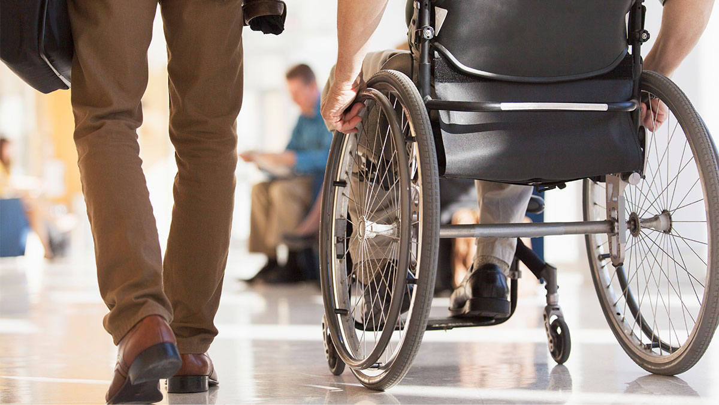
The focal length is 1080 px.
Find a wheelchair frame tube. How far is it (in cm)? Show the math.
Pixel: (529, 106)
Endpoints: (424, 103), (639, 106)
Span in the image = √((639 − 424)² + (106 − 103)²) = 215 px
Actual span ≈ 41.3 cm
Distance = focal length × actual span ÷ span in the image = 1080 × 41.3 ÷ 215 = 207.5 cm
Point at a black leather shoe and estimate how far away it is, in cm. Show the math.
Pixel: (481, 294)
Endpoints: (449, 311), (506, 281)
Span in the image = √((506 − 449)² + (311 − 281)²) = 64 px
Actual span ≈ 14.4 cm
Distance = focal length × actual span ÷ span in the image = 1080 × 14.4 ÷ 64 = 243.0 cm
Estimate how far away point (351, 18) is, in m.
2.094
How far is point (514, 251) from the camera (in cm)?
253.7
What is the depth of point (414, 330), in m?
1.956
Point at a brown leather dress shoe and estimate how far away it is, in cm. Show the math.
Pixel: (193, 375)
Endpoints: (168, 389), (212, 365)
Span in the image = √((212 − 168)² + (389 − 365)²) = 50 px
Actual span ≈ 10.1 cm
Distance = focal length × actual span ÷ span in the image = 1080 × 10.1 ÷ 50 = 218.2 cm
